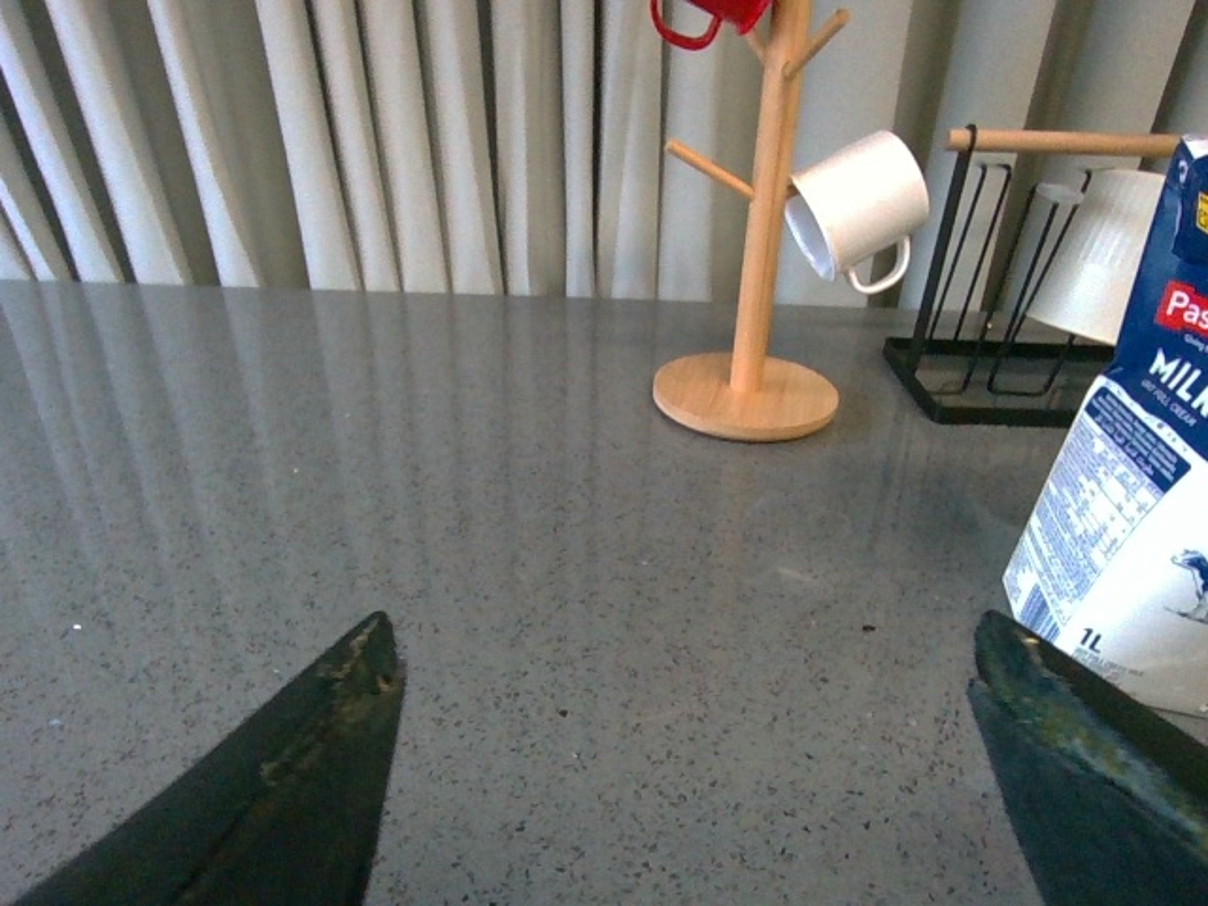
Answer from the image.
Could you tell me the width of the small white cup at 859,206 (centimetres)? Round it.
8 centimetres
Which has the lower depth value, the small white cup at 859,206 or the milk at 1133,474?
The milk
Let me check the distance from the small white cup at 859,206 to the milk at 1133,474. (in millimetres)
236 millimetres
